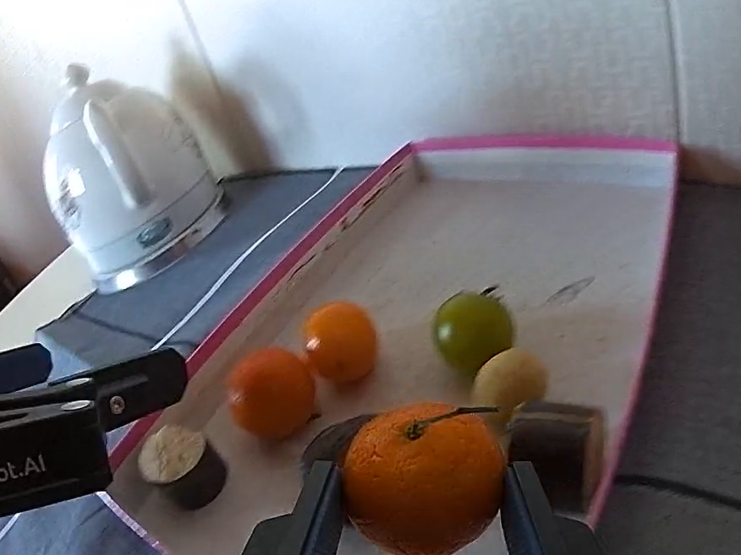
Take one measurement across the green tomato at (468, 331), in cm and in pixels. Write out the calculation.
Physical size: about 3.1 cm
Edge pixels: (439, 352), (503, 306)
Apparent size = sqrt((503 - 439)^2 + (352 - 306)^2) = 79 px
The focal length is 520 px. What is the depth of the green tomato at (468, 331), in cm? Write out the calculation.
Depth = focal length * physical size / apparent size = 520 * 3.1 / 79 = 20.4 cm
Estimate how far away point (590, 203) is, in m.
0.288
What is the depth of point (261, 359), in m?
0.207
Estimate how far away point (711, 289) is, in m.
0.213
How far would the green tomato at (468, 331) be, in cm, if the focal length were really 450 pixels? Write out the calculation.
Depth = focal length * physical size / apparent size = 450 * 3.1 / 79 = 17.7 cm
